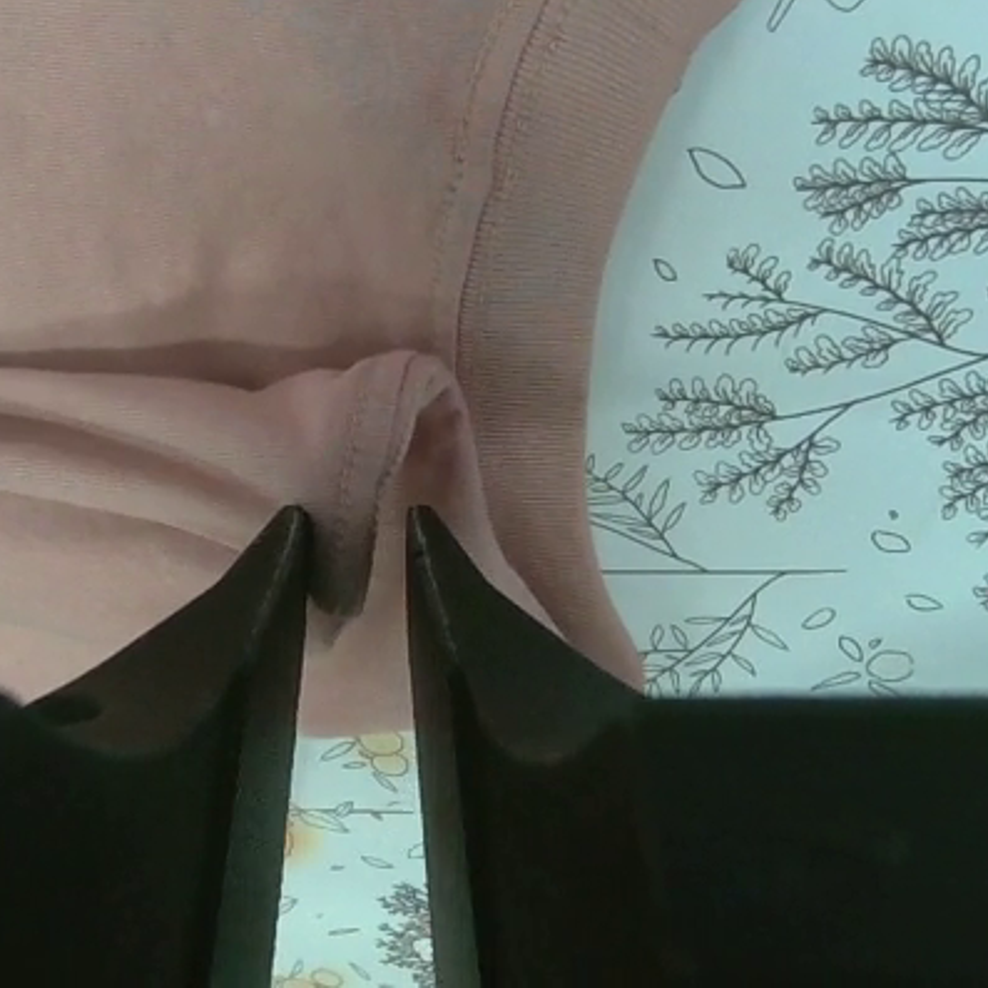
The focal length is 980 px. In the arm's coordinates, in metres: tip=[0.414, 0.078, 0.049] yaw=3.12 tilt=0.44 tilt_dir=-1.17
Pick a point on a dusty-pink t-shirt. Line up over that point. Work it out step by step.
Dusty-pink t-shirt: at (83, 180)
Spot straight below the gripper: (365, 498)
Error right in the image: about -0.057 m
Error up in the image: about 0.042 m
Image right, in the arm's axes = (cos(yaw), sin(yaw)) = (cos(3.12), sin(3.12)) = (-1.000, 0.022)
Image up, in the arm's axes = (-sin(yaw), cos(yaw)) = (-0.022, -1.000)
Move = error right * image right + error up * image up = -0.057 * (-1.000, 0.022) + 0.042 * (-0.022, -1.000) = (0.056, -0.043) m
Target = tip + move = (0.414, 0.078) + (0.056, -0.043) = (0.470, 0.035) m
Distance to move = sqrt(0.056^2 + (-0.043)^2) = 0.071 m
Already lined up (within 0.02 m)? 0.071 >= 0.02, so no
